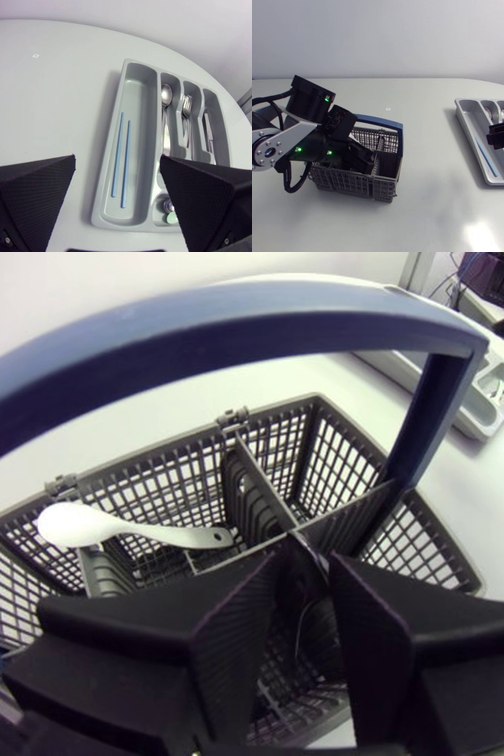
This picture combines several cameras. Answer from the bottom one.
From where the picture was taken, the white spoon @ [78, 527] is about 14.1 centimeters away.
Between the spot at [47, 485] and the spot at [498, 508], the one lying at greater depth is the spot at [498, 508].
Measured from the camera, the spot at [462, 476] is 30.2 centimeters away.
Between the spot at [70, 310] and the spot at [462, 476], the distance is 69.7 centimeters.
